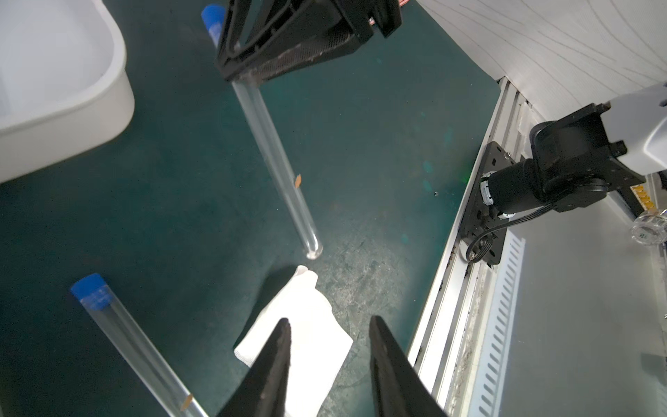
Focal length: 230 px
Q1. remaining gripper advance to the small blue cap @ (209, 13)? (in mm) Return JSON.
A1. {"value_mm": 111}

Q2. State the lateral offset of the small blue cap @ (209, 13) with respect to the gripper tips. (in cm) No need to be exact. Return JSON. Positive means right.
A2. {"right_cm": -7}

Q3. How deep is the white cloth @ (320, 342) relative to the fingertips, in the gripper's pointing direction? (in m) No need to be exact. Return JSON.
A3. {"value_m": 0.07}

